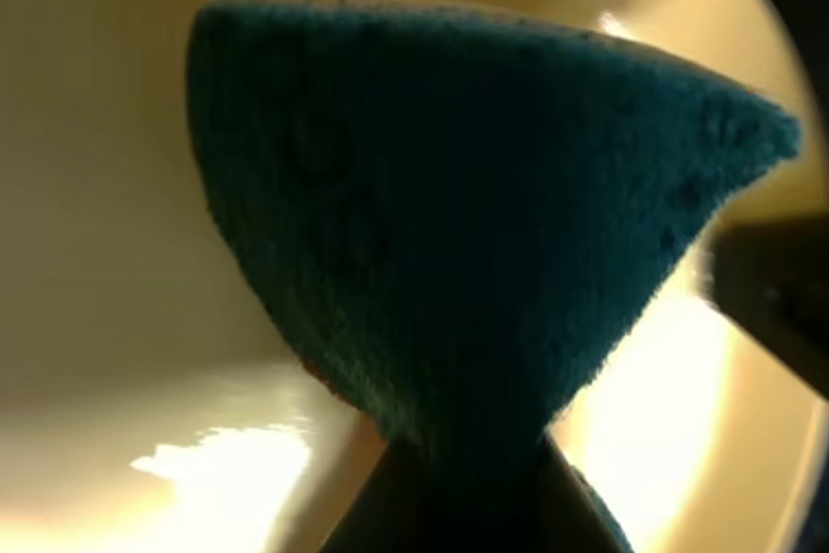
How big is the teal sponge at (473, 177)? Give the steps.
Physical span: about 5.4 cm
Edges: (269, 1), (634, 316)
Span in the image = sqrt((634 - 269)^2 + (316 - 1)^2) = 482 px
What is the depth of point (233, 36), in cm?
7.9
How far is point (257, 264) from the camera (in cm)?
8.7
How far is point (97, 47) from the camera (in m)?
0.09
